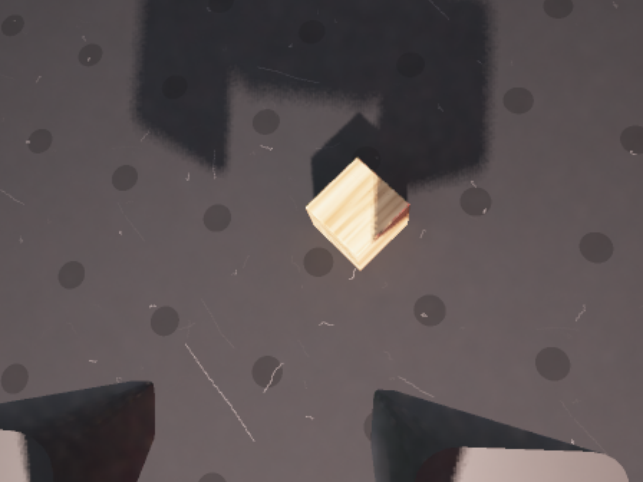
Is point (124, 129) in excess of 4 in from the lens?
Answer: yes
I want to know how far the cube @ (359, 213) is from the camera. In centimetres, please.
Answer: about 20.3 cm
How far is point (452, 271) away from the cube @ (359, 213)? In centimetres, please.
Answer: about 4.9 cm
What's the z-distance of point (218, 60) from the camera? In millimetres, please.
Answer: about 259 mm
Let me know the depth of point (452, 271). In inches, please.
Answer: about 8.7 in
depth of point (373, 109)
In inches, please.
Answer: about 9.6 in
